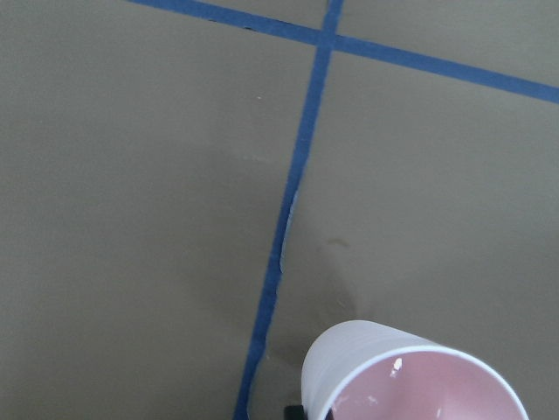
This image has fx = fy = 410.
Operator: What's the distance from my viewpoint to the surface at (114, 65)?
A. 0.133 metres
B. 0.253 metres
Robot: B
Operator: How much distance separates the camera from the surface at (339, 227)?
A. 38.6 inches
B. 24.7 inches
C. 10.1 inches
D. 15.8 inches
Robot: C
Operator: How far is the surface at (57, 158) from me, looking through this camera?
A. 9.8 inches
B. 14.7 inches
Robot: A
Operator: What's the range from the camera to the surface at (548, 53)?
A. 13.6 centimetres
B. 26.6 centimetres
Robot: B
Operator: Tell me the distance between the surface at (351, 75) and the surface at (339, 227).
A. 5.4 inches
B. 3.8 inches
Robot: B
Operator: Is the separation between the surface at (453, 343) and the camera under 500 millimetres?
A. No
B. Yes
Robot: B
